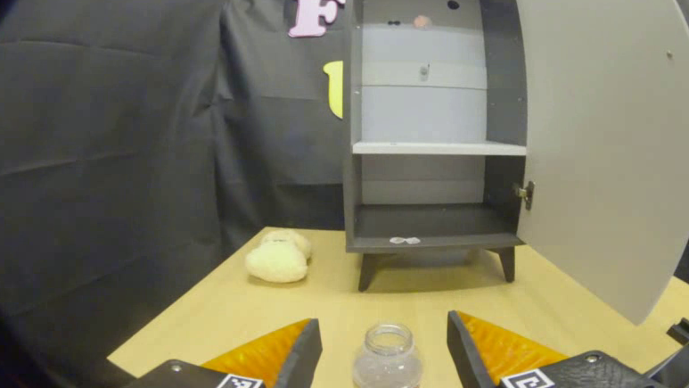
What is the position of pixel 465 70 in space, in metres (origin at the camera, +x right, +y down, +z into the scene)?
(0.362, -0.423, 0.728)

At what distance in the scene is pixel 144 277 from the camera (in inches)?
31.83

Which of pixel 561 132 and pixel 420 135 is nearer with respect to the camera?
pixel 561 132

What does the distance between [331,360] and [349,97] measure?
1.709 ft

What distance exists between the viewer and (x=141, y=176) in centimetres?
83.1

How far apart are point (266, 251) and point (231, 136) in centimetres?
77.0

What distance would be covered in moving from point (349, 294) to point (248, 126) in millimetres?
924

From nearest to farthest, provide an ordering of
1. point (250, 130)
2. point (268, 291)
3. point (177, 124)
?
point (268, 291) → point (177, 124) → point (250, 130)

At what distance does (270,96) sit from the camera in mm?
1211

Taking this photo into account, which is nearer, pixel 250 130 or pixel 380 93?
pixel 380 93

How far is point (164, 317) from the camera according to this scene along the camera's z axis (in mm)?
450

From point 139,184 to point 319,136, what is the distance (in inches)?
30.06

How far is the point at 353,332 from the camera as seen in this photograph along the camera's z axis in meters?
0.47

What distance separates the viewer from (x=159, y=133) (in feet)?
2.96

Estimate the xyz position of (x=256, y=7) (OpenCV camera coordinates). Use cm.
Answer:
(-52.1, -112.3, 118.3)

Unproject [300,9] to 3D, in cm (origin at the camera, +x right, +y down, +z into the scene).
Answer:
(-26.7, -110.3, 121.1)

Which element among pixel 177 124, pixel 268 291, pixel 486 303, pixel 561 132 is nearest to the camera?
pixel 561 132

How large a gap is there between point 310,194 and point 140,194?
0.70 meters

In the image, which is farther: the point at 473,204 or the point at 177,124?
the point at 177,124

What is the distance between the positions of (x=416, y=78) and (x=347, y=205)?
1.637 ft

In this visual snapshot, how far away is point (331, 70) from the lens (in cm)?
123.8

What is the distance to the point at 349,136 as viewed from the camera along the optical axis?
52.1 centimetres

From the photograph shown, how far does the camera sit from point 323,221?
123.9cm
